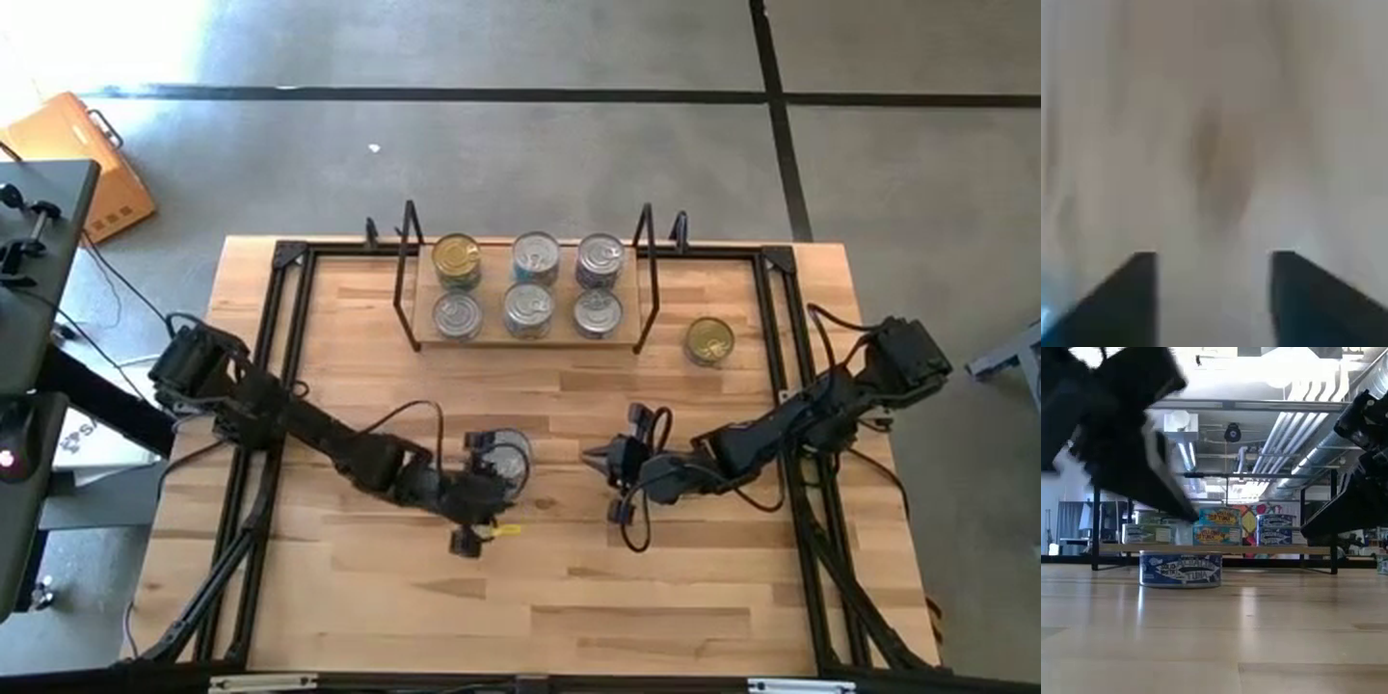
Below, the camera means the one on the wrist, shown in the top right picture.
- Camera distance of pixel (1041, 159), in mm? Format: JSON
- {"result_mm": 196}
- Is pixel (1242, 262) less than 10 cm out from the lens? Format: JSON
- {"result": false}
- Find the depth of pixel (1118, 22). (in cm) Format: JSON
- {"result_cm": 21.7}
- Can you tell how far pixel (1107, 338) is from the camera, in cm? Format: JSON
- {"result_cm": 6.9}
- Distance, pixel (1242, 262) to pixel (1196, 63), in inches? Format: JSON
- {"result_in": 2.9}
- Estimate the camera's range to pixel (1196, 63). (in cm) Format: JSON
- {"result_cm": 20.4}
